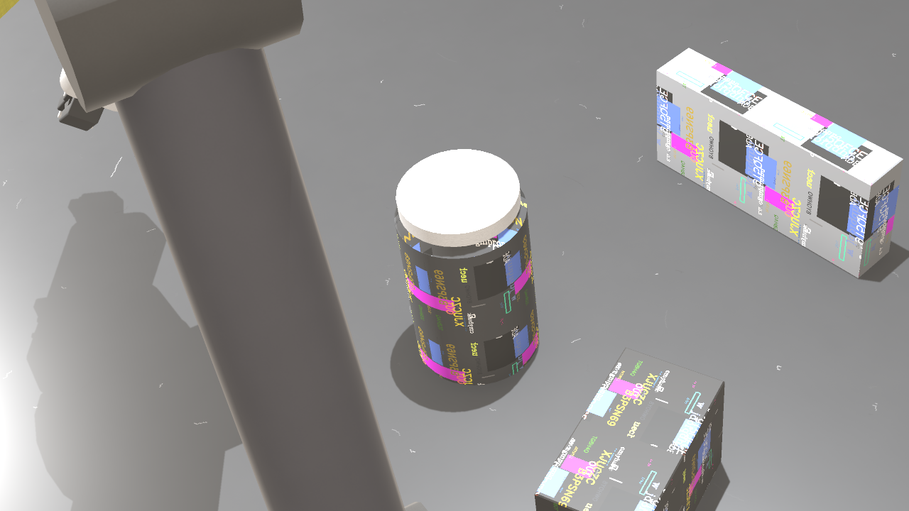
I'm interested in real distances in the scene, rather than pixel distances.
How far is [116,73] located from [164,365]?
0.533 meters

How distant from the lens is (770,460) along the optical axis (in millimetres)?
909

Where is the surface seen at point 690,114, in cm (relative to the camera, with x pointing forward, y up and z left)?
(105.3, 10.4, -17.4)

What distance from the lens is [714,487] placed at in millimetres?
899

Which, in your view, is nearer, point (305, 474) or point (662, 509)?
point (305, 474)

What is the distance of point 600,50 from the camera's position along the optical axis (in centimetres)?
122.4

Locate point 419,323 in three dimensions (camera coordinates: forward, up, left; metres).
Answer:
(0.954, -0.045, 0.023)

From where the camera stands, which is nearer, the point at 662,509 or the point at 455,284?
the point at 662,509

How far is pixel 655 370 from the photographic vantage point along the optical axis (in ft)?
2.840

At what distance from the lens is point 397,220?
91.0 cm

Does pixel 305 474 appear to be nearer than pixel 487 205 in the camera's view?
Yes

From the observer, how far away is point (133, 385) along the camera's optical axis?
101.0cm

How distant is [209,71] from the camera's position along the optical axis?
533 millimetres

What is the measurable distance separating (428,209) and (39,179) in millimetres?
441

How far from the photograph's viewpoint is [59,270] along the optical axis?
1101 millimetres

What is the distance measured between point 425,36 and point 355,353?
669 mm

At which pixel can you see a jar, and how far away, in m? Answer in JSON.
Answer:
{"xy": [468, 265], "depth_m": 0.888}

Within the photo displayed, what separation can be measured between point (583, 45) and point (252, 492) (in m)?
0.512
